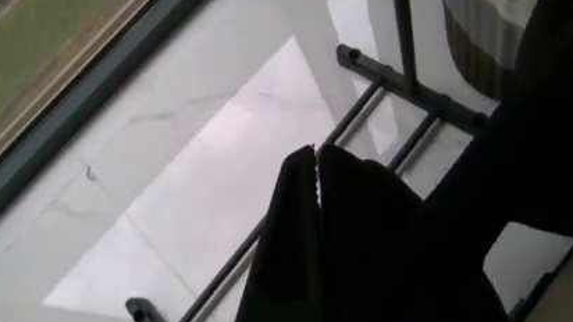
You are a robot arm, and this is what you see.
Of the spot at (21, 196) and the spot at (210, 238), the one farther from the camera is the spot at (21, 196).
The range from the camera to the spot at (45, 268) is 946 mm.
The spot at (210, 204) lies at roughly 902 mm from the camera.
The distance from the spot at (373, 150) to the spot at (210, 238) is 355 mm.
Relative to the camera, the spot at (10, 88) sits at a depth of 959 mm.
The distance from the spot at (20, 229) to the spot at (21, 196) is 82 mm.
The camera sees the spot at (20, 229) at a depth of 1001 mm.
